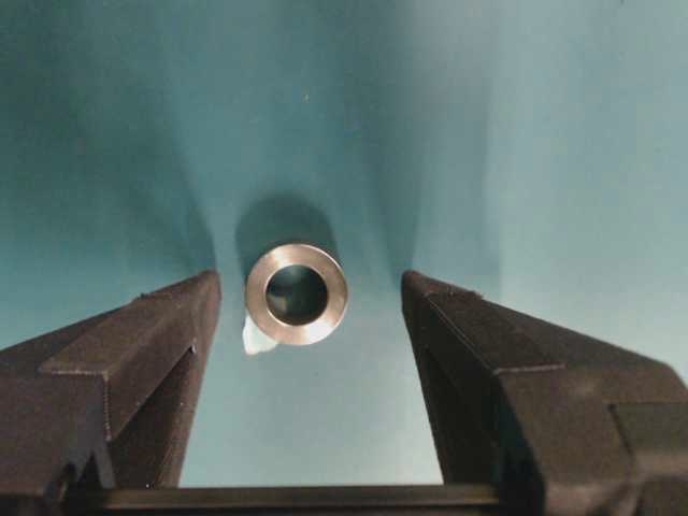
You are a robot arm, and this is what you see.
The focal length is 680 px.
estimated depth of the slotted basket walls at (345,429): slotted basket walls not found
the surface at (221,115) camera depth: 15.6 centimeters
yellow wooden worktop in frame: false
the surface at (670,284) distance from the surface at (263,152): 10.4 centimeters
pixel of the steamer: not found
